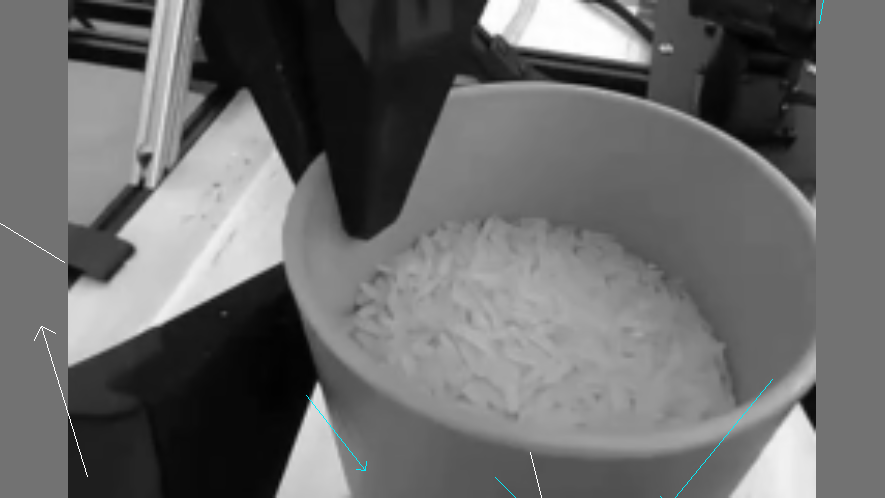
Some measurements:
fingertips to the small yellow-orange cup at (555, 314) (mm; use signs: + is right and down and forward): 0, 7, -3
